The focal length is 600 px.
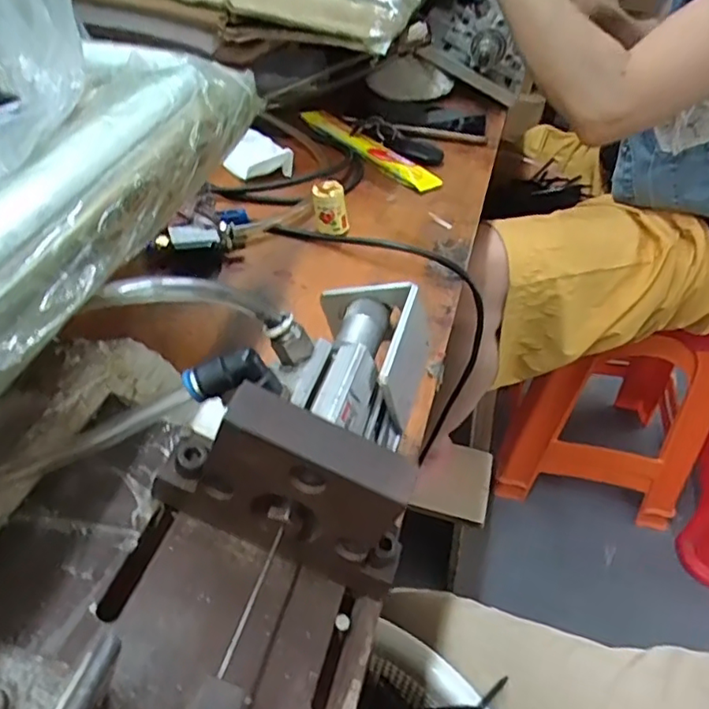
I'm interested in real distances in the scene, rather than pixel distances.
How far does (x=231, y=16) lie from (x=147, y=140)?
0.362 m

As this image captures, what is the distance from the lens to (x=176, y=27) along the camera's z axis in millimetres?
599

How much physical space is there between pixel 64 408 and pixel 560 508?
3.562ft

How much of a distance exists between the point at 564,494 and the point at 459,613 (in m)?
0.739

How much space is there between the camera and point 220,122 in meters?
0.314

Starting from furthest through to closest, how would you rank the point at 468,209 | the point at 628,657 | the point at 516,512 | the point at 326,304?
the point at 516,512
the point at 468,209
the point at 628,657
the point at 326,304

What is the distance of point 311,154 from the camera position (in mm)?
607

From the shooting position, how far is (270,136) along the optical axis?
2.006 feet

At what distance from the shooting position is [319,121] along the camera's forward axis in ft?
2.213

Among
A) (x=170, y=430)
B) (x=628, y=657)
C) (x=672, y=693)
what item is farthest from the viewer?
(x=628, y=657)

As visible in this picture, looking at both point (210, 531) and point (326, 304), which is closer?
point (210, 531)

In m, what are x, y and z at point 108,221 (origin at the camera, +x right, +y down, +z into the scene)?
(-0.094, -0.051, 0.232)

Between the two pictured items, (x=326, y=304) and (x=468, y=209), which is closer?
(x=326, y=304)

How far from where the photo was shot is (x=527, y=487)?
1.177 metres

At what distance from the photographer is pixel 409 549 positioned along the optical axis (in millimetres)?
1024

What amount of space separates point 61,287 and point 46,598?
0.357 ft

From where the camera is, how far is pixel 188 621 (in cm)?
22.3

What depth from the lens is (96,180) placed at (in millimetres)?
234

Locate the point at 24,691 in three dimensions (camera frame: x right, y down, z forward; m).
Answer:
(-0.103, 0.105, 0.189)

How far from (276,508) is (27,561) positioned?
90 mm

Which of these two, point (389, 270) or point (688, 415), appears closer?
point (389, 270)

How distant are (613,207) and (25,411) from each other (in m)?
0.718

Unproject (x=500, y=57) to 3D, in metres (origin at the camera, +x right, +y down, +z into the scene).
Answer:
(0.182, -0.369, 0.751)
